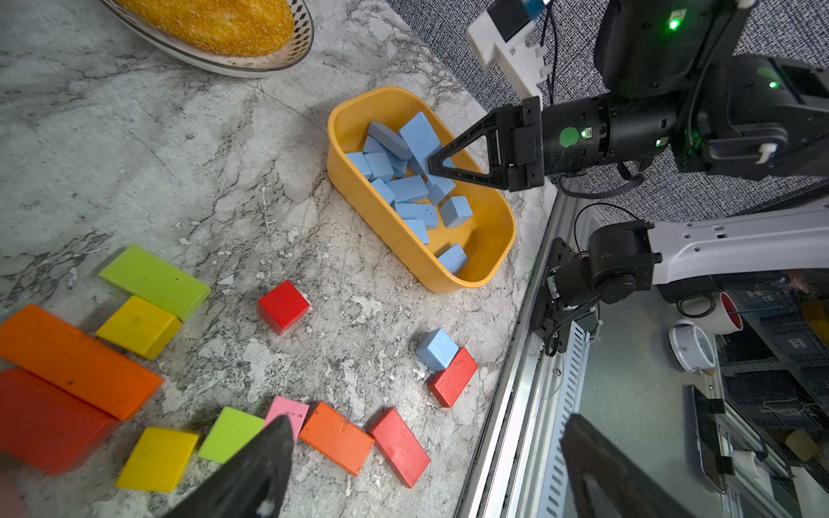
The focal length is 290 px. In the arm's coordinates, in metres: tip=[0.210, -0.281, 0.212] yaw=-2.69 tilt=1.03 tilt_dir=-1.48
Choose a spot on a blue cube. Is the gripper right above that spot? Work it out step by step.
Blue cube: pixel (435, 351)
Where the gripper would land: (312, 421)
Error right in the image: about 0.109 m
Error up in the image: about 0.059 m
Image right, in the arm's axes = (cos(yaw), sin(yaw)) = (cos(-2.69), sin(-2.69)) = (-0.900, -0.436)
Image up, in the arm's axes = (-sin(yaw), cos(yaw)) = (0.436, -0.900)
Move = error right * image right + error up * image up = 0.109 * (-0.900, -0.436) + 0.059 * (0.436, -0.900) = (-0.072, -0.101) m
Target = tip + move = (0.210, -0.281) + (-0.072, -0.101) = (0.138, -0.382) m
Length of the move = sqrt((-0.072)^2 + (-0.101)^2) = 0.124 m
Lined up (within 0.02 m)? 0.124 >= 0.02, so no
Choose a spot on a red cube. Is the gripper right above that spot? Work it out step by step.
Red cube: pixel (283, 306)
Where the gripper would land: (312, 421)
Error right in the image: about -0.040 m
Error up in the image: about 0.080 m
Image right, in the arm's axes = (cos(yaw), sin(yaw)) = (cos(-2.69), sin(-2.69)) = (-0.900, -0.436)
Image up, in the arm's axes = (-sin(yaw), cos(yaw)) = (0.436, -0.900)
Move = error right * image right + error up * image up = -0.040 * (-0.900, -0.436) + 0.080 * (0.436, -0.900) = (0.071, -0.055) m
Target = tip + move = (0.210, -0.281) + (0.071, -0.055) = (0.281, -0.336) m
Length of the move = sqrt(0.071^2 + (-0.055)^2) = 0.090 m
Lined up (within 0.02 m)? 0.090 >= 0.02, so no
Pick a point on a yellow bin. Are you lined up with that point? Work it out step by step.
Yellow bin: pixel (390, 105)
Where the gripper would land: (312, 421)
Error right in the image: about 0.033 m
Error up in the image: about 0.333 m
Image right, in the arm's axes = (cos(yaw), sin(yaw)) = (cos(-2.69), sin(-2.69)) = (-0.900, -0.436)
Image up, in the arm's axes = (-sin(yaw), cos(yaw)) = (0.436, -0.900)
Move = error right * image right + error up * image up = 0.033 * (-0.900, -0.436) + 0.333 * (0.436, -0.900) = (0.115, -0.314) m
Target = tip + move = (0.210, -0.281) + (0.115, -0.314) = (0.325, -0.595) m
Length of the move = sqrt(0.115^2 + (-0.314)^2) = 0.334 m
Lined up (within 0.02 m)? 0.334 >= 0.02, so no
